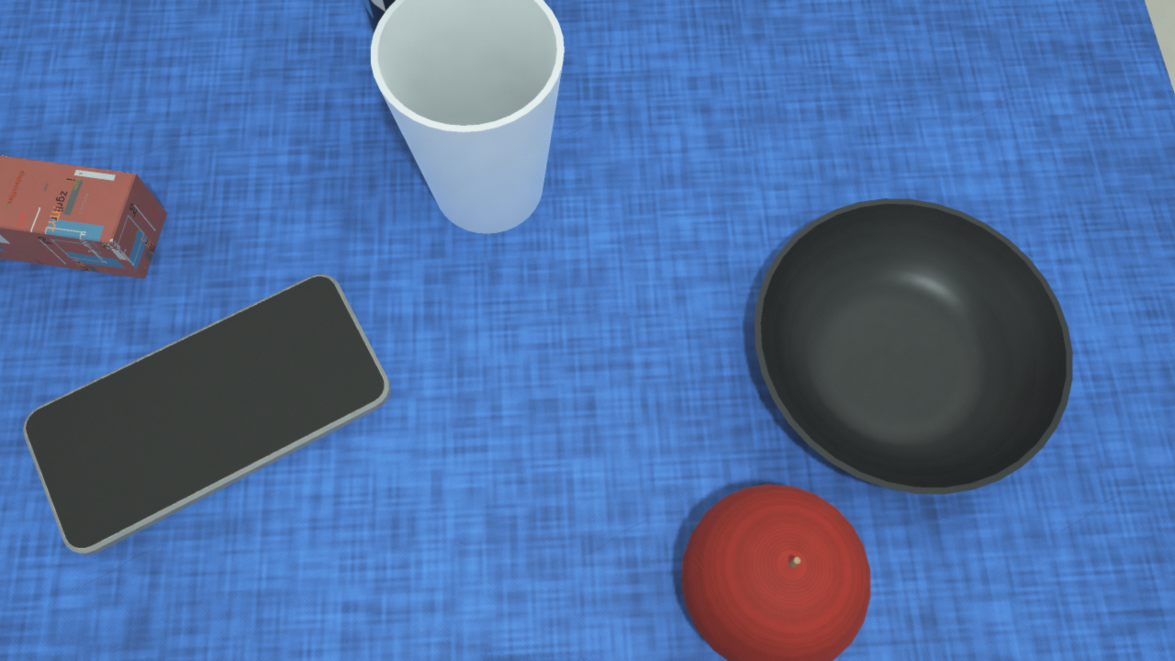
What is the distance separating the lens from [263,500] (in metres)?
0.475

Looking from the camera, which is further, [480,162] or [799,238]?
[799,238]

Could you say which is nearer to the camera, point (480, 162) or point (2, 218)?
point (480, 162)

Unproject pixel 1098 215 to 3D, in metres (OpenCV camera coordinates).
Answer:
(0.270, -0.061, 0.537)

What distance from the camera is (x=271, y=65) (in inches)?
22.27

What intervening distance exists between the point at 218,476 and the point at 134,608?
0.067 meters

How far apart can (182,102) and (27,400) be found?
7.02 inches

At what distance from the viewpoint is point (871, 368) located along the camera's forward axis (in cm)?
49.9

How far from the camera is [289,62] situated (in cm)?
56.6

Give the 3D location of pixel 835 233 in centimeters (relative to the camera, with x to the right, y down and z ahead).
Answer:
(12.3, -4.8, 50.3)

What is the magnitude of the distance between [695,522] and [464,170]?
0.193 meters

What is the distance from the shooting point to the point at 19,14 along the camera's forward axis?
57.7cm

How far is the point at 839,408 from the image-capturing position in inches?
19.32

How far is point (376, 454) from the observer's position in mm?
484

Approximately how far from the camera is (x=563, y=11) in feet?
1.909

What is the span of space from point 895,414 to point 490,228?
0.725 ft

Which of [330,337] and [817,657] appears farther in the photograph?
[330,337]
